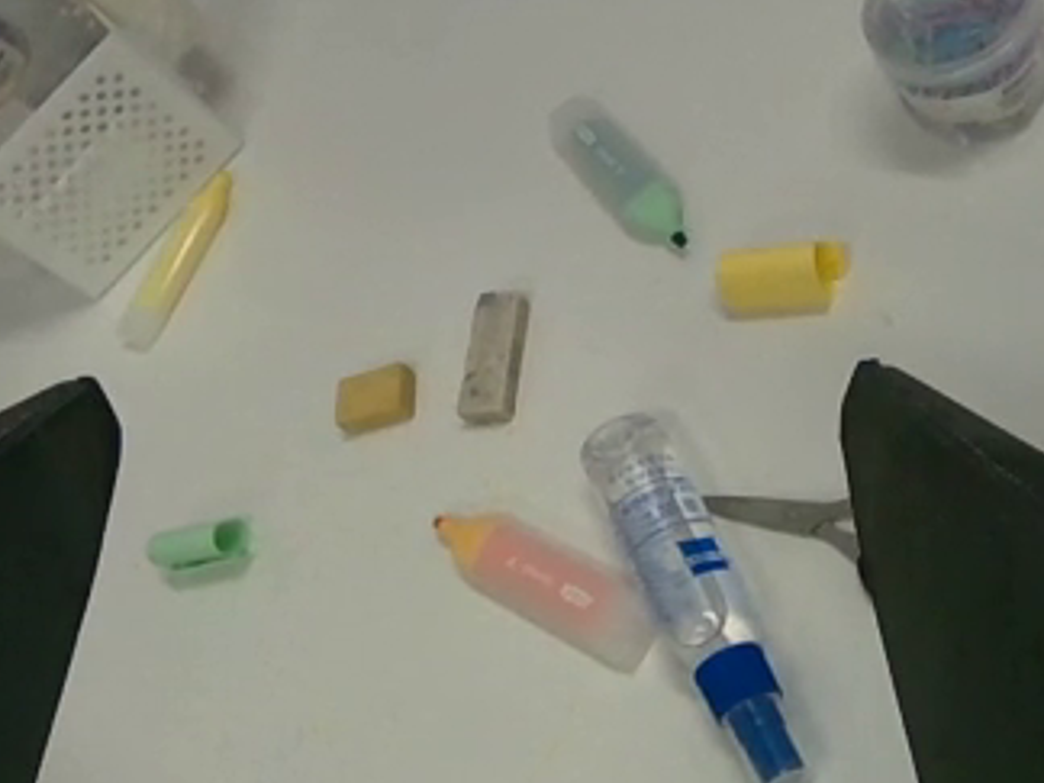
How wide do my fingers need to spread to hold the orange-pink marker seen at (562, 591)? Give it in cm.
2.8 cm.
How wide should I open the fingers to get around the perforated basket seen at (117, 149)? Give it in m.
0.119 m.
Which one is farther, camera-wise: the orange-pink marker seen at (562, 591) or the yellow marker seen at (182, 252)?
The yellow marker.
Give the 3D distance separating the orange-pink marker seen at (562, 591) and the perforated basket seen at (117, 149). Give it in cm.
34.8 cm.
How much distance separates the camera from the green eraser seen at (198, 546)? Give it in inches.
20.8 in.
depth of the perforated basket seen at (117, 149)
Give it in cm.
65.2 cm.
